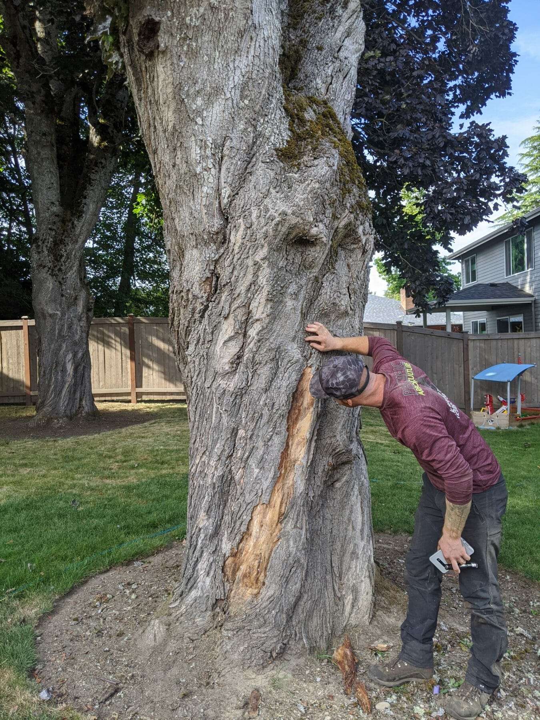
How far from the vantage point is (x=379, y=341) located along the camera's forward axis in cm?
304

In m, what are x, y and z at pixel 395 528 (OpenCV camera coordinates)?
(1.20, 1.60, 5.03)

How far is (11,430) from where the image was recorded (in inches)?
376

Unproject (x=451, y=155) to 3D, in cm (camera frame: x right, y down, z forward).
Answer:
(262, -295, 760)

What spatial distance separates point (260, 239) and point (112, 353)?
11.0 metres

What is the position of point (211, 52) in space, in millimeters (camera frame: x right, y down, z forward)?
(-313, -1629, 2795)

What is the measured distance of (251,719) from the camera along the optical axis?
2.47 meters

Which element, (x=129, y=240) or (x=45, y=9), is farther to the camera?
(x=129, y=240)

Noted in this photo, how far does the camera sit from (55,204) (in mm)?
9617

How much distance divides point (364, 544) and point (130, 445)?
5801 millimetres

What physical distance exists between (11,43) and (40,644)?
32.8 ft

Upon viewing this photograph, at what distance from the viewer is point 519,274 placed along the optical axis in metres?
19.4

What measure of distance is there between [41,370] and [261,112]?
819cm

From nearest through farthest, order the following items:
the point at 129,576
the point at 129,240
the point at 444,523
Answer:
the point at 444,523 → the point at 129,576 → the point at 129,240

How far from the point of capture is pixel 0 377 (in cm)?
1287

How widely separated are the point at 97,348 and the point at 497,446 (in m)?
9.27

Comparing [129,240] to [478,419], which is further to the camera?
[129,240]

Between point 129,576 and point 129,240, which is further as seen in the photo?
point 129,240

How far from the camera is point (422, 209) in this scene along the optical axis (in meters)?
7.98

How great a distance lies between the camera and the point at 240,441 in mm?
2859

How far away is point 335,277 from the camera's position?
308 centimetres

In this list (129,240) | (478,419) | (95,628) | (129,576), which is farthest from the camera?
(129,240)

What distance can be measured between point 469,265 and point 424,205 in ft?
58.1
